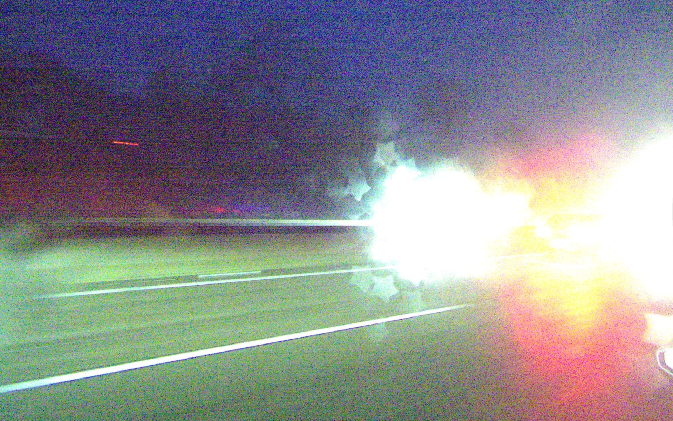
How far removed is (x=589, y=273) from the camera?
30.2ft

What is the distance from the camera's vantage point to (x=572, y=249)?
10.4 m

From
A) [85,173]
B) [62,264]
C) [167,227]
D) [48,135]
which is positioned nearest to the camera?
[62,264]

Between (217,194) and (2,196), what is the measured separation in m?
17.0

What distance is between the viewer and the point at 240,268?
9.08 m

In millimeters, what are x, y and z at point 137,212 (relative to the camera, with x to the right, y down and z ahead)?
(-16620, -90, 28500)

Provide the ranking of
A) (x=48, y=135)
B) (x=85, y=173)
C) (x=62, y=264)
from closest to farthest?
(x=62, y=264) < (x=85, y=173) < (x=48, y=135)

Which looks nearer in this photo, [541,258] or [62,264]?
[62,264]

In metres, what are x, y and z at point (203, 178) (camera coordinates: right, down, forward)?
(-15.45, -3.78, 39.36)

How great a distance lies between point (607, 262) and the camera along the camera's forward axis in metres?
11.1

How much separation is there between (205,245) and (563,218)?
1028 centimetres

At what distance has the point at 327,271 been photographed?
906 centimetres

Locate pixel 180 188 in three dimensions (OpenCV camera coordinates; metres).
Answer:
(-15.50, -2.26, 33.70)

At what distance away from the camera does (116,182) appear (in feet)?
98.1

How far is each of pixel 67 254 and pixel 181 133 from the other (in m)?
28.5

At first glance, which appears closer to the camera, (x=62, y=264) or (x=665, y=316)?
(x=665, y=316)

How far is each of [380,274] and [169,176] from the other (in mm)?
34780

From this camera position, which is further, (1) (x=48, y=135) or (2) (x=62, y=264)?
(1) (x=48, y=135)

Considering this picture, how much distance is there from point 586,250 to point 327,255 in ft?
24.8

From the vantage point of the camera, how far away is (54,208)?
2567 cm

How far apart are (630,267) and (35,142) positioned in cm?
3953

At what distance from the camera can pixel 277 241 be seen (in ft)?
32.0

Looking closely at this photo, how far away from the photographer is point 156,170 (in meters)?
36.6
